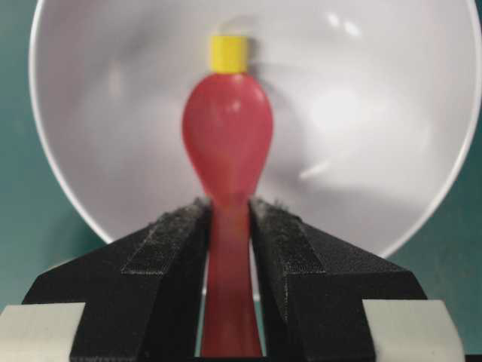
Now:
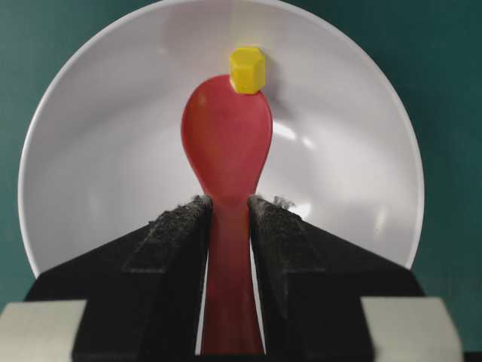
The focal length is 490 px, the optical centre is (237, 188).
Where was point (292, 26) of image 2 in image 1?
out of view
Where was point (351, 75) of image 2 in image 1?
out of view
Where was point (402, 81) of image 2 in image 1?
out of view
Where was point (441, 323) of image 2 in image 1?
on the gripper
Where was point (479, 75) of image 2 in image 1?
out of view
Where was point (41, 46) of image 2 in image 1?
out of view
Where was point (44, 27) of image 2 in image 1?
out of view
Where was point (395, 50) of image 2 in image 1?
out of view
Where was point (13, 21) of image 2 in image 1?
out of view
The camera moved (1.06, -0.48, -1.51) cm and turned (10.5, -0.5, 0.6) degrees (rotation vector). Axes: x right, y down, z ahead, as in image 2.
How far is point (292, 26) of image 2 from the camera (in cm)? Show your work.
Match in image 1: out of view, so can't triangulate
Depth ≈ 20.1 cm
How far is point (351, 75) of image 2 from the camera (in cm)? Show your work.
Match in image 1: out of view, so can't triangulate
Depth ≈ 20.5 cm
